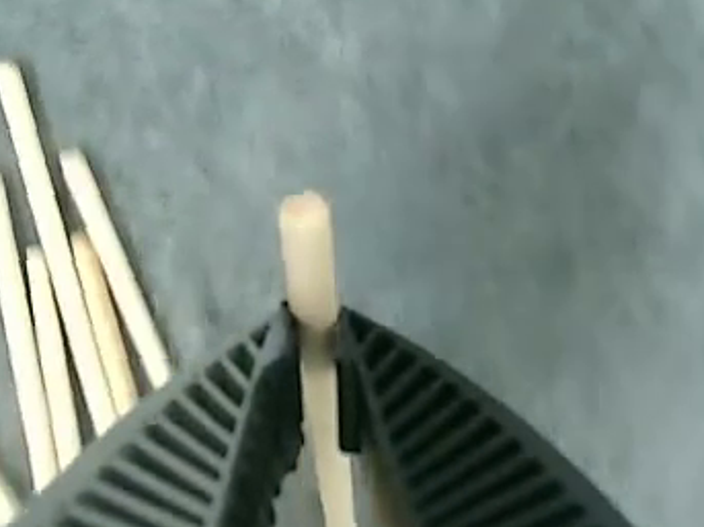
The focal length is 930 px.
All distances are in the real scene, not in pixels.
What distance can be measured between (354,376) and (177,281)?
12.2 centimetres

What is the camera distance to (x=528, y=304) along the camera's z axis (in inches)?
9.72

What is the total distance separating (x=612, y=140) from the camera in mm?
242

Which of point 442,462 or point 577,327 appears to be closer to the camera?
point 442,462

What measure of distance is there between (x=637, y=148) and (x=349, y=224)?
0.079 m

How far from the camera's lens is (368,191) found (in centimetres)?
23.4

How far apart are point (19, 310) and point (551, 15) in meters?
0.147

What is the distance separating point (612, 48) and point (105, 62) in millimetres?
126

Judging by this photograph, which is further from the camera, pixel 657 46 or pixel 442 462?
pixel 657 46

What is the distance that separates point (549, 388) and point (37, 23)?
0.158 meters

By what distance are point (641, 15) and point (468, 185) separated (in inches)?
2.46

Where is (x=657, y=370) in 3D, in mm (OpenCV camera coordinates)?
(85, 29, 258)

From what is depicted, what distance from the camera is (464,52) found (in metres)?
0.232

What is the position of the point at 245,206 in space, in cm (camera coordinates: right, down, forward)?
(-2.6, -1.4, 23.0)

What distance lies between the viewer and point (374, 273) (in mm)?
238

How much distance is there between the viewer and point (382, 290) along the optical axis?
239mm

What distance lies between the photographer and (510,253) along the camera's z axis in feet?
0.797

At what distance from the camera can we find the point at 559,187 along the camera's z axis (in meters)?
0.242

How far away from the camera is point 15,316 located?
0.215 m

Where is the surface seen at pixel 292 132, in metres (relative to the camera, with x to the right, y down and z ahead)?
(-0.015, -0.032, 0.228)

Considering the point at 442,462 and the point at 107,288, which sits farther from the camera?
the point at 107,288
